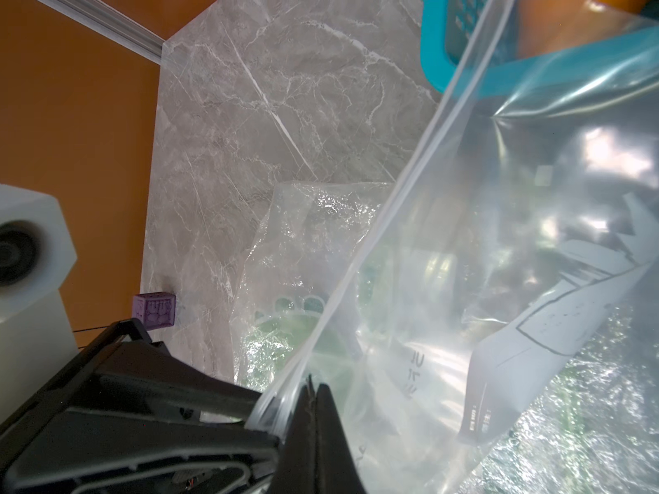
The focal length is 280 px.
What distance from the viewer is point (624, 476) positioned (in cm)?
18.5

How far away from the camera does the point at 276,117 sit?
38.2 centimetres

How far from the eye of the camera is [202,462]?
0.296 feet

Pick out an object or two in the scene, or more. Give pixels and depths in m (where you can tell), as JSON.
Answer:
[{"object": "bag", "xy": [529, 215]}, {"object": "small purple cube", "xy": [154, 309], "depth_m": 0.490}]

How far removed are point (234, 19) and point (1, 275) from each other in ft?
1.73

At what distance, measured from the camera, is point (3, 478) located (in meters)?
0.08

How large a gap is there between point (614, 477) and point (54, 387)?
31.4 cm

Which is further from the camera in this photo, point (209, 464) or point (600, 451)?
point (600, 451)

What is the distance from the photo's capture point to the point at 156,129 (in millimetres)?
610

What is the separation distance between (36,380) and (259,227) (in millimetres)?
296

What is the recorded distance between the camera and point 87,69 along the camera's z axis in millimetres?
541

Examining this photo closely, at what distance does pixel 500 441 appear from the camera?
0.22 m

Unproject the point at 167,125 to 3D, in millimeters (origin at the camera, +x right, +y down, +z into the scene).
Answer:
(-353, -245, 577)

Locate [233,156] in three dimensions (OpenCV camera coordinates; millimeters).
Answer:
(-156, -136, 435)

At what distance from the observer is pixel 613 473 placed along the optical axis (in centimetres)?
18.8

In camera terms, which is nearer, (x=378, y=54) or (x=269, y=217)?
(x=378, y=54)

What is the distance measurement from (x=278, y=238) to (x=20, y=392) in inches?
10.91

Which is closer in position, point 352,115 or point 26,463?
point 26,463
